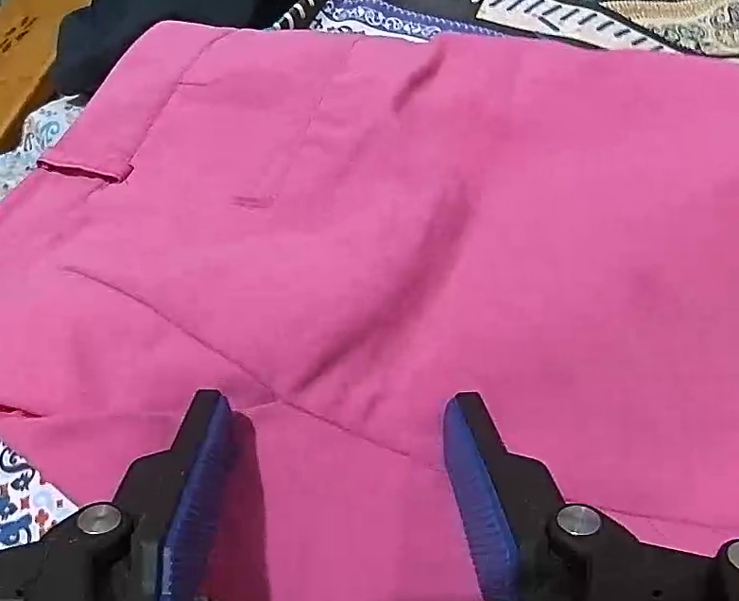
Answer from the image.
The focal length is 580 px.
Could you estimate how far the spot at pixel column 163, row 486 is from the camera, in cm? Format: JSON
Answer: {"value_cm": 8.5}
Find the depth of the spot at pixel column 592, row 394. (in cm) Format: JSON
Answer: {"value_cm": 12.0}
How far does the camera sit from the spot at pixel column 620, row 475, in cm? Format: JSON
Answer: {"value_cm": 10.9}
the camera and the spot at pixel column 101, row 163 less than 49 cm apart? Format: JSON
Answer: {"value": true}
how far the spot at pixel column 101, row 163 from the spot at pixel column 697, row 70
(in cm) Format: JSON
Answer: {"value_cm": 22.0}
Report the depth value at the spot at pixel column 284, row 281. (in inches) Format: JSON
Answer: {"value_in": 5.7}
